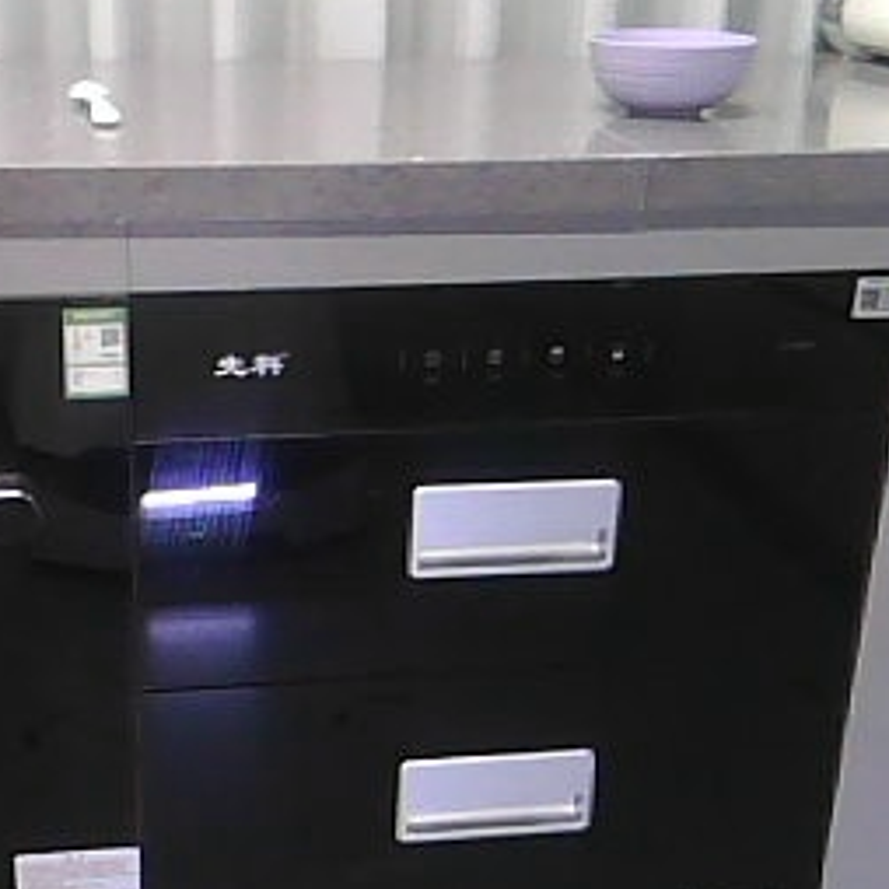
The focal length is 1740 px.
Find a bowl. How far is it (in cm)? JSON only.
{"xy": [656, 71], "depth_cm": 134.9}
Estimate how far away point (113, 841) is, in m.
1.40
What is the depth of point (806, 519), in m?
1.37
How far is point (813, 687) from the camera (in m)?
1.44
